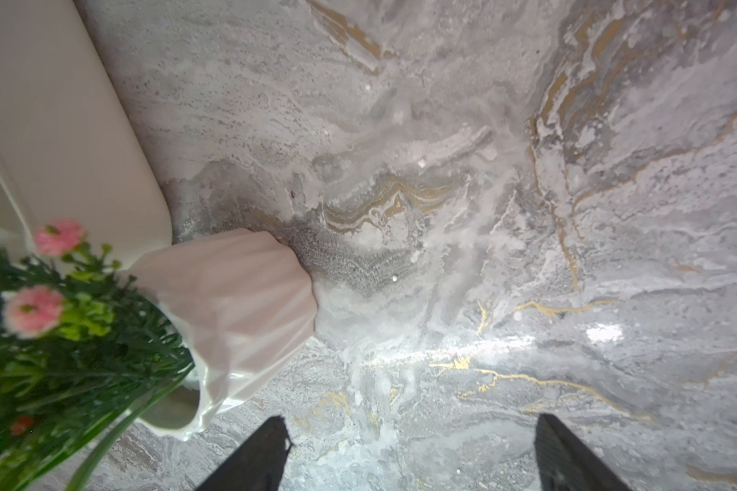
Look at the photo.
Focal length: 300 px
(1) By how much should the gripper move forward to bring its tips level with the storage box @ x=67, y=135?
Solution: 11.6 cm or so.
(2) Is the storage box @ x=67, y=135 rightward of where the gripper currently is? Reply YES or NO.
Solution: NO
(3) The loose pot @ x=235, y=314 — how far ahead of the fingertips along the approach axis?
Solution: Close to 5.7 cm.
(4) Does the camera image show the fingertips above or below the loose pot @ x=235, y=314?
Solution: The fingertips appear below the loose pot @ x=235, y=314 in the camera image.
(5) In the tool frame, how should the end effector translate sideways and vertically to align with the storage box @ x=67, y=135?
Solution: The gripper should go 19.1 cm left and 7.0 cm up.
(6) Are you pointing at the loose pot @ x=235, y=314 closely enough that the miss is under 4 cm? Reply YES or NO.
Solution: NO
